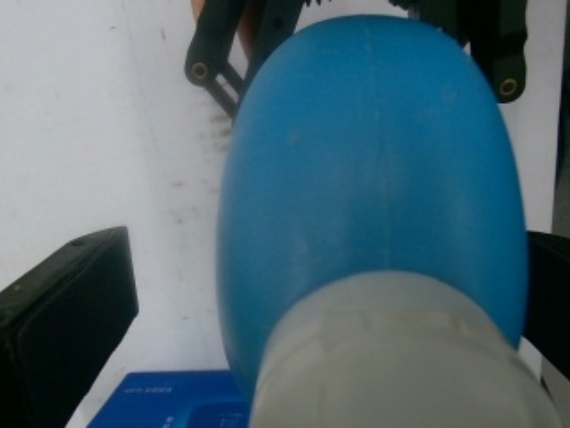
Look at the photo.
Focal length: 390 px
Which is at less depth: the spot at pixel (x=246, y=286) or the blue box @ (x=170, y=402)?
The spot at pixel (x=246, y=286) is closer to the camera.
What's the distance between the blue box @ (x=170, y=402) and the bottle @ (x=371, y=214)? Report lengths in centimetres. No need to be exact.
Close to 33 centimetres.
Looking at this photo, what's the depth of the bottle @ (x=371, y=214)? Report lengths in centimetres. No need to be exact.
7 centimetres, roughly.
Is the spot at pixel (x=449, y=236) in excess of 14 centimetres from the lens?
Nope
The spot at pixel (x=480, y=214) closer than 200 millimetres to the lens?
Yep
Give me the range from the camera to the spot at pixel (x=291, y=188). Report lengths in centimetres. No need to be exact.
Around 8 centimetres.
